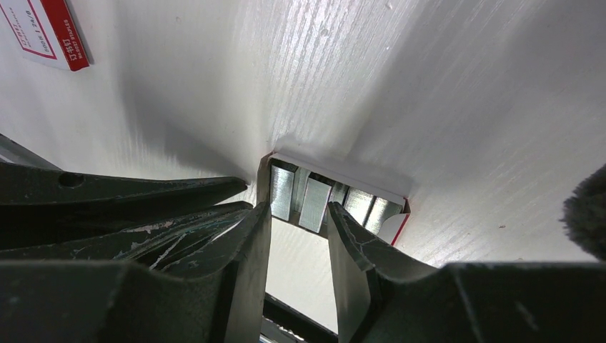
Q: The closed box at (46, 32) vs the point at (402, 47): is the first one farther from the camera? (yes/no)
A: Yes.
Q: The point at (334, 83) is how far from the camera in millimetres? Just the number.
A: 121
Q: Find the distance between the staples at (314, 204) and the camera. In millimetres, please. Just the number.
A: 158
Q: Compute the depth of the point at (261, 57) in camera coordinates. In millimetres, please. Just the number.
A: 126
